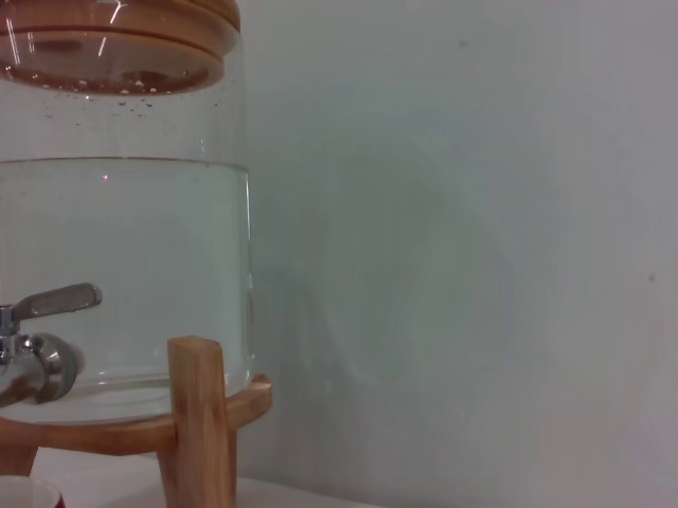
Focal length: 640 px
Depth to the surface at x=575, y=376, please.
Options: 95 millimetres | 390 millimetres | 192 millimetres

390 millimetres

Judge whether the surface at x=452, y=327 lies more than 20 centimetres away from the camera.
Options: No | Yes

Yes

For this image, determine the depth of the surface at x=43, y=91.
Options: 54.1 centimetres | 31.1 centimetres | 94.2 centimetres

31.1 centimetres

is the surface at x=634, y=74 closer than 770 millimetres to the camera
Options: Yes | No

Yes

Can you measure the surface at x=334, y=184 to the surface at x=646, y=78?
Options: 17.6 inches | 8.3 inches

8.3 inches

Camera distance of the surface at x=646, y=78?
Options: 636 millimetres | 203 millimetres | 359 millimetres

359 millimetres

